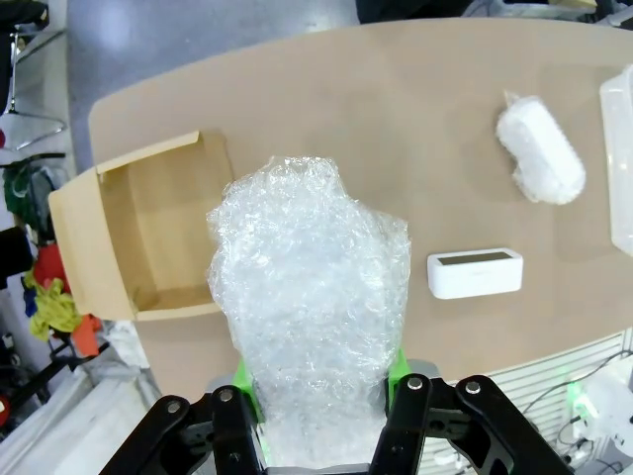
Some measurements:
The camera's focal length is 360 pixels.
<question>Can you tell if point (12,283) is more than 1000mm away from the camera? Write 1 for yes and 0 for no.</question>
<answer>1</answer>
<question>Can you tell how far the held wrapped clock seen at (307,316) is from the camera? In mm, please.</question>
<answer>It's about 107mm away.</answer>
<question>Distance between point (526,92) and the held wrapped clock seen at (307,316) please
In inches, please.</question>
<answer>Roughly 22in in a straight line.</answer>
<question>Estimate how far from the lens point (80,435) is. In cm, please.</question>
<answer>About 116cm from the camera.</answer>
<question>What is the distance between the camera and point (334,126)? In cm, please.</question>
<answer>Around 50cm.</answer>
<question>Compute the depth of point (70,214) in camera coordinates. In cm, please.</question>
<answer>51cm, roughly.</answer>
